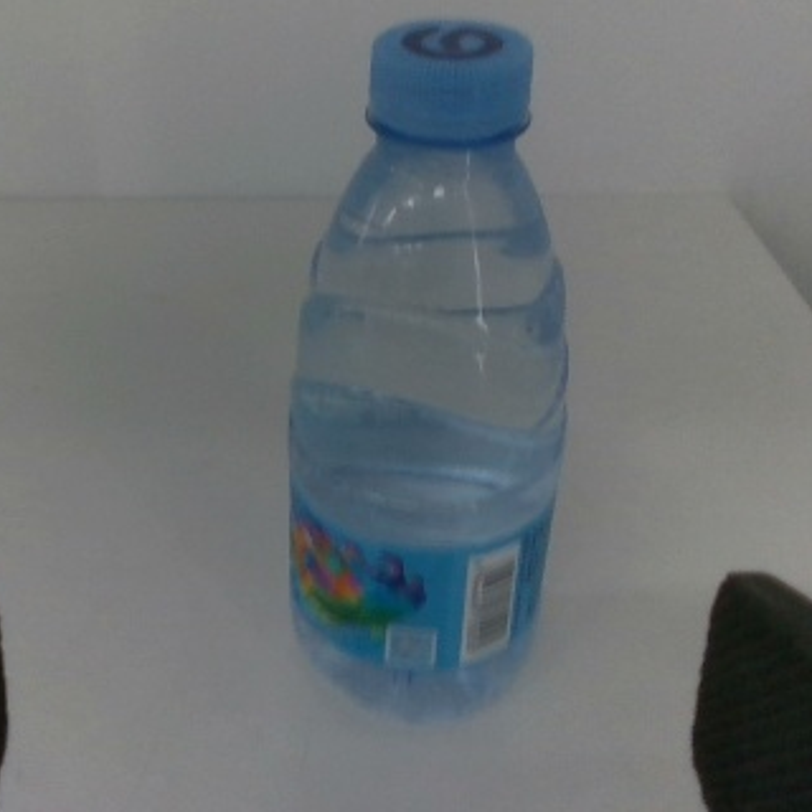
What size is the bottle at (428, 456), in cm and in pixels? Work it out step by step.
Actual size ≈ 16.9 cm
Edges: (428, 21), (428, 714)
Apparent size = 714 - 21 = 693 px
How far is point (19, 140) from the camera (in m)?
0.541
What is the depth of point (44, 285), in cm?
49.8
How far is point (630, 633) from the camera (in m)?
0.327
